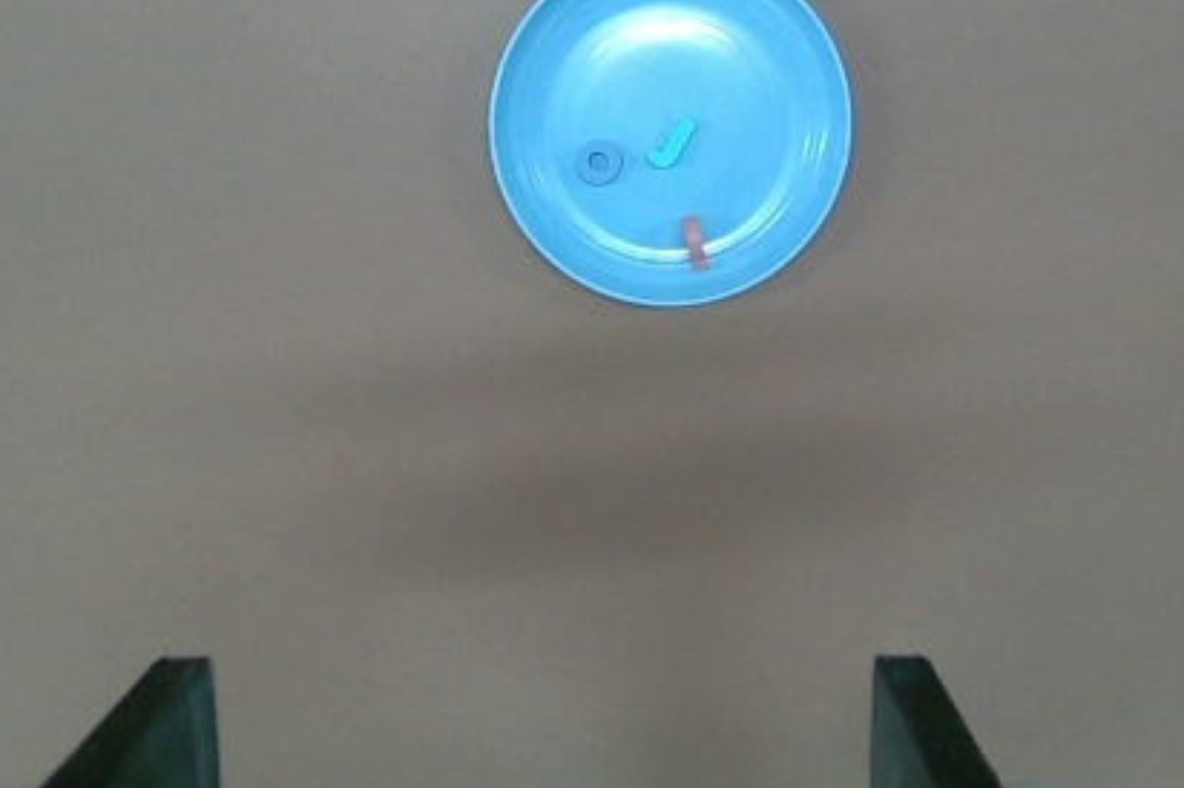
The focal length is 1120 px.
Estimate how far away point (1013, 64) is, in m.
0.627
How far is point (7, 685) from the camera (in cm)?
69.6
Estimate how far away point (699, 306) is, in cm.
65.1
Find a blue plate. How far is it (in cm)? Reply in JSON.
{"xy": [671, 110], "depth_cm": 62.7}
